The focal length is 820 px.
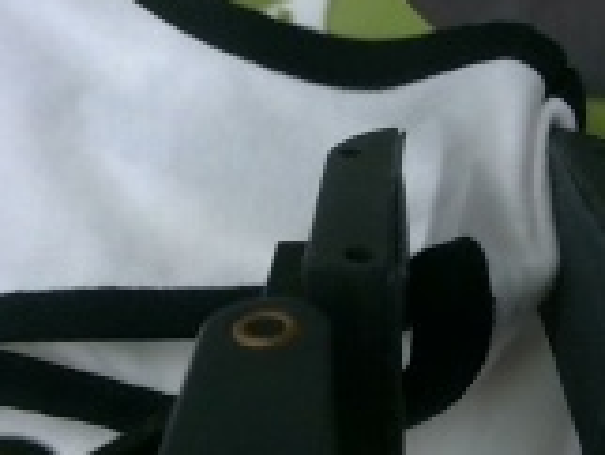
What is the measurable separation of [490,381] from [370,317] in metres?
0.027

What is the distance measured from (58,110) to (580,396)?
111 mm

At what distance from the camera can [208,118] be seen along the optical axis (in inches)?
5.30

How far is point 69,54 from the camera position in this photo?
0.160 metres

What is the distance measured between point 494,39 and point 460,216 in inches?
1.52

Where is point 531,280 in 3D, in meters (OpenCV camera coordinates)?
(0.025, 0.006, 0.089)

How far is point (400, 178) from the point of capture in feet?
0.301

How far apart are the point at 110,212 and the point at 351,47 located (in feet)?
0.157

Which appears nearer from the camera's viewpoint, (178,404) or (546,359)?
(178,404)

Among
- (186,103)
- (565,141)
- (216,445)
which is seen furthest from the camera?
(186,103)

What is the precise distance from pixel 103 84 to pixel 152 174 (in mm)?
26

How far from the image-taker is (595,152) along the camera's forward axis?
87 mm

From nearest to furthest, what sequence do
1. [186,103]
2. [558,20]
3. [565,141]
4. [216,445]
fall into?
[216,445], [565,141], [558,20], [186,103]

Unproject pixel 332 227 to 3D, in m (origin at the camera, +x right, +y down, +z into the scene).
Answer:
(0.003, 0.000, 0.080)

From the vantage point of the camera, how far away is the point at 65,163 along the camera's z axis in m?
0.149

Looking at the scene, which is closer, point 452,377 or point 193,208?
point 452,377

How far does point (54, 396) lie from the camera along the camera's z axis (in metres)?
0.130

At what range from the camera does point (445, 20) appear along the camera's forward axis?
0.421 ft

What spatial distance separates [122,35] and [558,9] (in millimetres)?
81

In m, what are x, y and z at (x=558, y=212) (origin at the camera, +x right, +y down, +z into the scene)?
(0.028, -0.002, 0.087)

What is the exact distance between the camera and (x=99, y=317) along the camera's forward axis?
127 millimetres

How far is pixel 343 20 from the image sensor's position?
5.32 inches

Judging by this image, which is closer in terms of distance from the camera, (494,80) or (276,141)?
(494,80)
